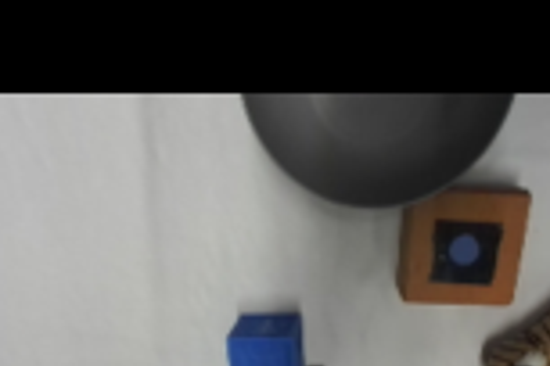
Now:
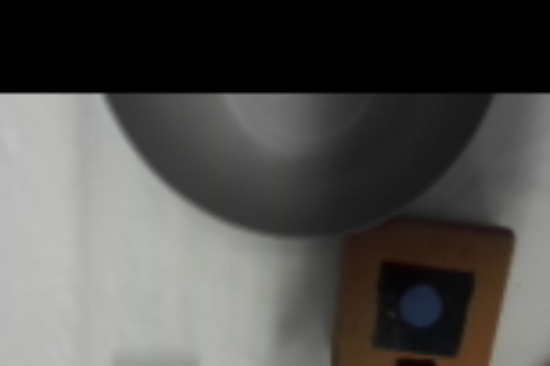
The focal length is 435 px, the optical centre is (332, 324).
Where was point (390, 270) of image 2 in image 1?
[441, 226]
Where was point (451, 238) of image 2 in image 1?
[484, 199]
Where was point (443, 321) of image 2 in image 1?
[481, 259]
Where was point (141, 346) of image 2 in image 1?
[258, 293]
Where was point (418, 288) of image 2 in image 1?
[462, 237]
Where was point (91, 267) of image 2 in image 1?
[221, 238]
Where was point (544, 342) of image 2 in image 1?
out of view
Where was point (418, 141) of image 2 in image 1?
[459, 131]
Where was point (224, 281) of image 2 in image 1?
[316, 242]
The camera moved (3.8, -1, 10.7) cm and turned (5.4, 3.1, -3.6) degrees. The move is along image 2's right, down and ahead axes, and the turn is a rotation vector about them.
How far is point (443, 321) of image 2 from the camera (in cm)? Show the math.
Match in image 1: (481, 259)
Lens distortion: small
With the camera's turn undone = (481, 259) rotated by (-5.4, -3.1, 3.6) degrees = (456, 310)
Disparity in x = 456 - 443 = 13 px
Pixels from centre = 456 - 332 = 124 px
Depth = (focal length * move right - pixels from centre * move ahead) / disparity = (435 * 3.8 - 124 * 10.7) / 13 = (1653 - 1326.8) / 13 = 326.2 / 13 = 25.1 cm
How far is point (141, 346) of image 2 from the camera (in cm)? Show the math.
Match in image 1: (258, 293)
Lens distortion: small
With the camera's turn undone = (258, 293) rotated by (-5.4, -3.1, 3.6) degrees = (235, 329)
Disparity in x = 235 - 141 = 94 px
Pixels from centre = 235 - 332 = -97 px
Depth = (focal length * move right - pixels from centre * move ahead) / disparity = (435 * 3.8 - (-97) * 10.7) / 94 = (1653 - (-1037.9)) / 94 = 2690.9 / 94 = 28.6 cm
